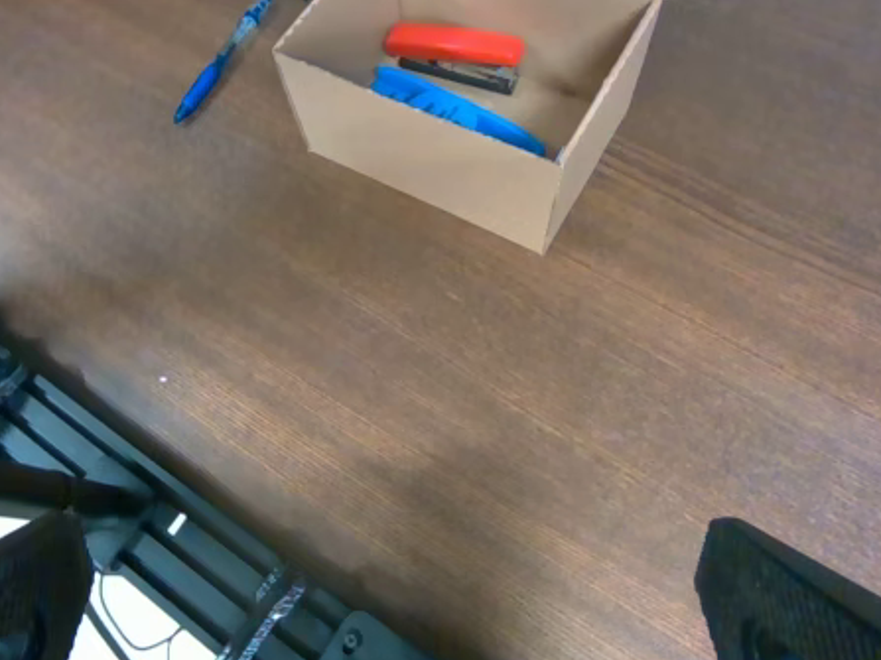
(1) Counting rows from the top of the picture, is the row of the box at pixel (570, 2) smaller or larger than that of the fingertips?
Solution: smaller
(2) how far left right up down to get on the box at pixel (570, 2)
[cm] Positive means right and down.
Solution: (10.9, -8.1)
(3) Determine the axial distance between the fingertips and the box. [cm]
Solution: 38.2
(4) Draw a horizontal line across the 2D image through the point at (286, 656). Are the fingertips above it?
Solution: yes
